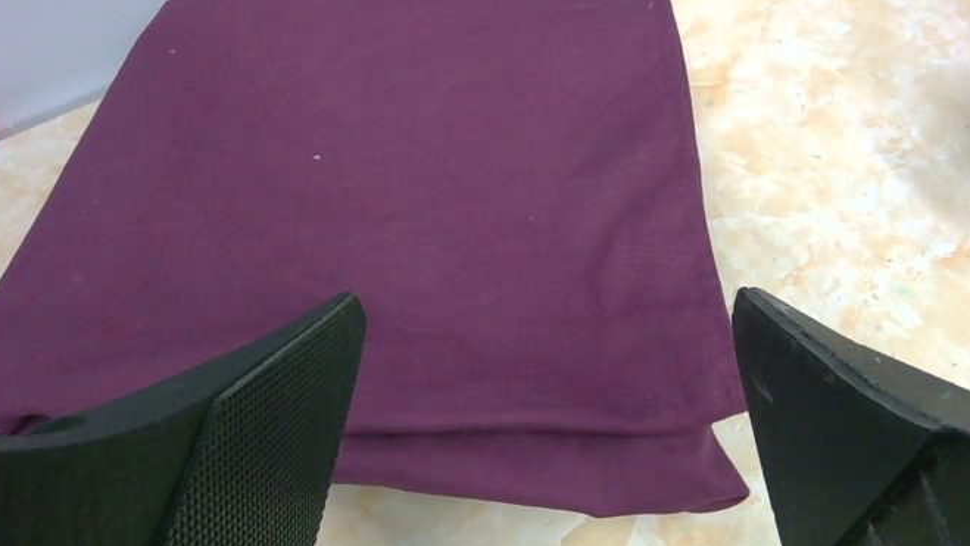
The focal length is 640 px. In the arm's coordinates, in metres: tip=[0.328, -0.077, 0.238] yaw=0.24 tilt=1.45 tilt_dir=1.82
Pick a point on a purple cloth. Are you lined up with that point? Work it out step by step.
Purple cloth: at (405, 142)
Going straight down, the gripper lands at: (575, 454)
Offset right in the image: about -0.098 m
Offset up in the image: about 0.183 m
Image right, in the arm's axes = (cos(yaw), sin(yaw)) = (cos(0.24), sin(0.24)) = (0.971, 0.238)
Image up, in the arm's axes = (-sin(yaw), cos(yaw)) = (-0.238, 0.971)
Move = offset right * image right + offset up * image up = -0.098 * (0.971, 0.238) + 0.183 * (-0.238, 0.971) = (-0.139, 0.154) m
Goal = tip + move = (0.328, -0.077) + (-0.139, 0.154) = (0.189, 0.077) m
Length of the move = sqrt((-0.139)^2 + 0.154^2) = 0.207 m
Lined up (within 0.02 m)? 0.207 >= 0.02, so no
